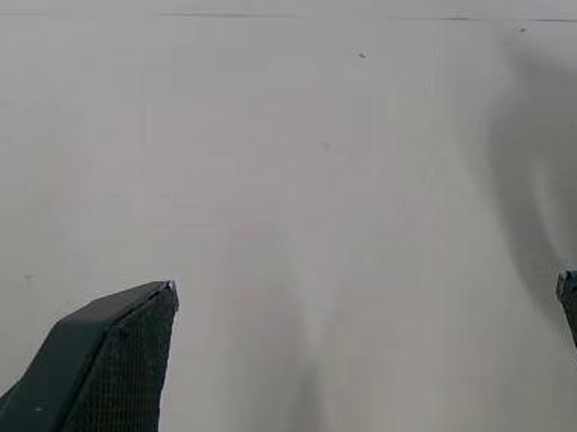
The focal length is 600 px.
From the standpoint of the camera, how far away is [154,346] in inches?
3.43

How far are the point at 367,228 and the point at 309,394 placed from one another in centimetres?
7.2

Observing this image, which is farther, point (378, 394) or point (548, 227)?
point (548, 227)

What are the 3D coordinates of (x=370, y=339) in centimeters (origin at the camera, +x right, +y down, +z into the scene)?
(2.4, 3.6, 17.1)

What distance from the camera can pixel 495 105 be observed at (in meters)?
0.29

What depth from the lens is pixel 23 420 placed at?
2.39 inches

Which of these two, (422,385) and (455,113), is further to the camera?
(455,113)

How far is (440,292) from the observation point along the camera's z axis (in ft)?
0.62

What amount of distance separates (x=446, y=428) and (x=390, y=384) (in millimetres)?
19

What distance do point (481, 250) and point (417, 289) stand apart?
0.04 m

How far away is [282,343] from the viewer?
16.7 cm

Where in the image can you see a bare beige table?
[210, 127]

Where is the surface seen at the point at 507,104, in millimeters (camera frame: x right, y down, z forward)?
(107, -54, 289)

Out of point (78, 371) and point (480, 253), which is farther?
point (480, 253)

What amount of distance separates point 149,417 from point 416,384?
9.7 cm

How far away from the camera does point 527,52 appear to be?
336 mm

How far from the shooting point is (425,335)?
0.572ft

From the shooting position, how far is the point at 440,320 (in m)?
0.18
